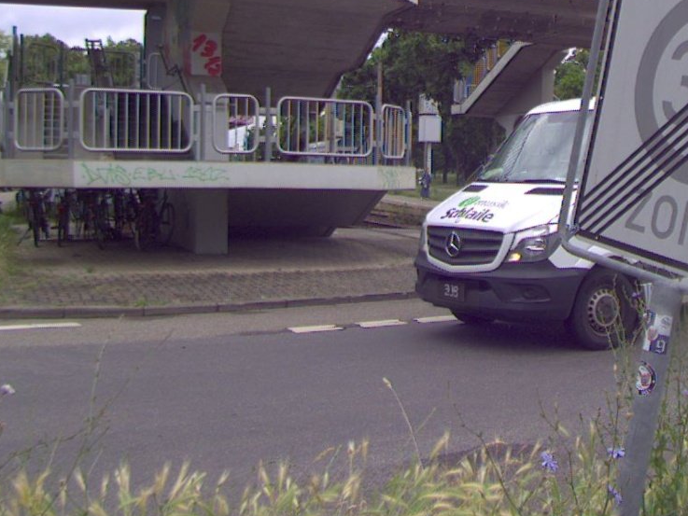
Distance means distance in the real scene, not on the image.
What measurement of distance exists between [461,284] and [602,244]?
5.81m

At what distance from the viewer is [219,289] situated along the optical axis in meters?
10.9

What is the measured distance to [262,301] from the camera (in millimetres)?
10689

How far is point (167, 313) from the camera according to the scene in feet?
32.3

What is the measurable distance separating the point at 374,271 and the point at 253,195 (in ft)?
13.7

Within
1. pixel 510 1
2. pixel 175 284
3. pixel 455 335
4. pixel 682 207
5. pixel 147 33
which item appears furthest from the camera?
pixel 510 1

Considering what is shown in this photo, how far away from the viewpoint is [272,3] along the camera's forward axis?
15.2 metres

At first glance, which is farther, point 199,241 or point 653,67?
point 199,241

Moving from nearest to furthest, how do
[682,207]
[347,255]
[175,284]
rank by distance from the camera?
[682,207]
[175,284]
[347,255]

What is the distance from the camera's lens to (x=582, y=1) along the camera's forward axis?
24334 mm

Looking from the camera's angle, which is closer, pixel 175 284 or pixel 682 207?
pixel 682 207

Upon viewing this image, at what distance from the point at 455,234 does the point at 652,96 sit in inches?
243

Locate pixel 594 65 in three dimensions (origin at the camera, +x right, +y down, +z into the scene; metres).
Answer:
(0.74, -0.55, 2.63)

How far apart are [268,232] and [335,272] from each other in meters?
5.41

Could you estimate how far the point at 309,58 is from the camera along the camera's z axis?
17.2m

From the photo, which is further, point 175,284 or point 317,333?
point 175,284

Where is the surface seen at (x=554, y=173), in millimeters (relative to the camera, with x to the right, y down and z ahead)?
(607, -232, 2586)

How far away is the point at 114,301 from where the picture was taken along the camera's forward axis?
10221mm

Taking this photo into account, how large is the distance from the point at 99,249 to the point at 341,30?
215 inches

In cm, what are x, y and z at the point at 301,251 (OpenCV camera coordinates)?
(-61, -11, 1462)

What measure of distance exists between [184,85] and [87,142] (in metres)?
1.73

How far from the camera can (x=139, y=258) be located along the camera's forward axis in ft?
44.5

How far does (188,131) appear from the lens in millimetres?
12764
